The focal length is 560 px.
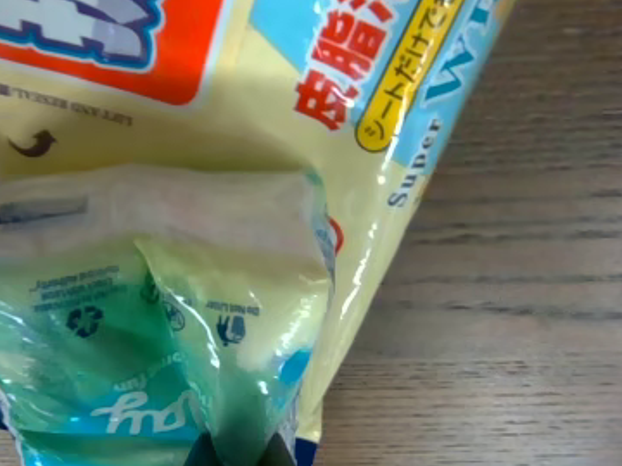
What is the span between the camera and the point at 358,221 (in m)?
0.089

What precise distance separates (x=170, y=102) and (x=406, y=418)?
9.7 centimetres

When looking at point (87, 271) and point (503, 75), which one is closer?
point (87, 271)

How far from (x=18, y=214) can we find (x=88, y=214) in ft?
0.035

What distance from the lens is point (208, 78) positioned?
76 millimetres

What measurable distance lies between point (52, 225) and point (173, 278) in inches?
0.81

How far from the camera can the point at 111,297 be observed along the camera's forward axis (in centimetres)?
7.7

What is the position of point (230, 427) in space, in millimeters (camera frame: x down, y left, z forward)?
(29, 12, 80)

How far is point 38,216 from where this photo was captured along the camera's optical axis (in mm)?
78

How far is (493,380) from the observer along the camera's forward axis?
13.5cm

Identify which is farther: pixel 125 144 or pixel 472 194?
pixel 472 194

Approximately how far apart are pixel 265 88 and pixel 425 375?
0.084 meters

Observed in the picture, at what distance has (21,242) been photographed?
0.075 meters

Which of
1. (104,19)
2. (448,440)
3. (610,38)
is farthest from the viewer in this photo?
(448,440)

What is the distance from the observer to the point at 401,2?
7.1cm

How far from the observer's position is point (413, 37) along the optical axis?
7.3cm

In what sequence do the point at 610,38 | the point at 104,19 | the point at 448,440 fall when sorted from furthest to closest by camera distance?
the point at 448,440 → the point at 610,38 → the point at 104,19

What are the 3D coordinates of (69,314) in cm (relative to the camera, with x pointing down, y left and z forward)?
(1.2, 3.4, 7.5)

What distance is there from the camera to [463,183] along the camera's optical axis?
0.377 feet

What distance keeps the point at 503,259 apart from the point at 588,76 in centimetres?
3.8

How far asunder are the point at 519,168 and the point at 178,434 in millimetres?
81

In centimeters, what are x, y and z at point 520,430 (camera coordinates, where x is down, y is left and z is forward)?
(4.9, -5.1, 14.2)

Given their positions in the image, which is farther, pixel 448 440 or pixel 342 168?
pixel 448 440
